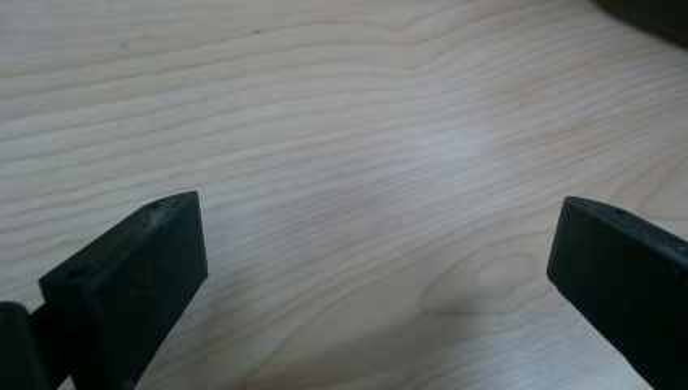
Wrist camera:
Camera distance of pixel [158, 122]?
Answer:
5.2 in.
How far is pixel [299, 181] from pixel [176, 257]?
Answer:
2.3 in.
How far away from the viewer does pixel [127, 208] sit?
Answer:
4.5 in.
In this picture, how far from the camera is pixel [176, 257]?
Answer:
2.9 in.
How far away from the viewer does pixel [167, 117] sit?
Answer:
5.2 in.
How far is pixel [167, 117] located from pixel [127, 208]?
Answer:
1.5 in.
